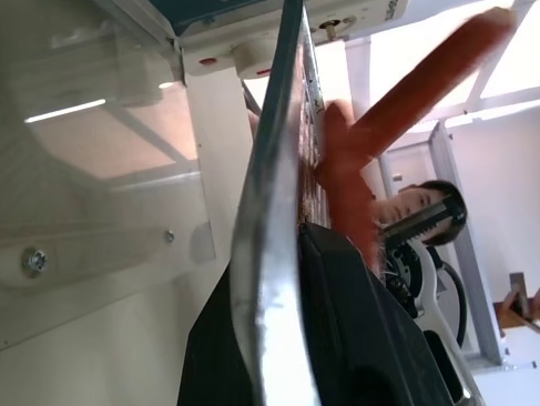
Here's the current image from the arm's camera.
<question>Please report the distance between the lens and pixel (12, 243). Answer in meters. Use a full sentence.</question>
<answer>Pixel (12, 243) lies at roughly 0.162 meters from the camera.</answer>
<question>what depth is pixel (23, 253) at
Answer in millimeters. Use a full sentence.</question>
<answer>Pixel (23, 253) is at a depth of 167 millimeters.</answer>
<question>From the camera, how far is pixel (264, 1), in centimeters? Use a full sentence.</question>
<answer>The camera sees pixel (264, 1) at a depth of 27.4 centimeters.</answer>
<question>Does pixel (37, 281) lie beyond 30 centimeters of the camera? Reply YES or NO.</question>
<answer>NO</answer>
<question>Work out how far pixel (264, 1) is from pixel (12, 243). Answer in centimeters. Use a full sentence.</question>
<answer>Pixel (264, 1) and pixel (12, 243) sit about 20.5 centimeters from each other.</answer>
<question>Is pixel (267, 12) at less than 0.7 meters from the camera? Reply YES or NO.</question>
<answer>YES</answer>
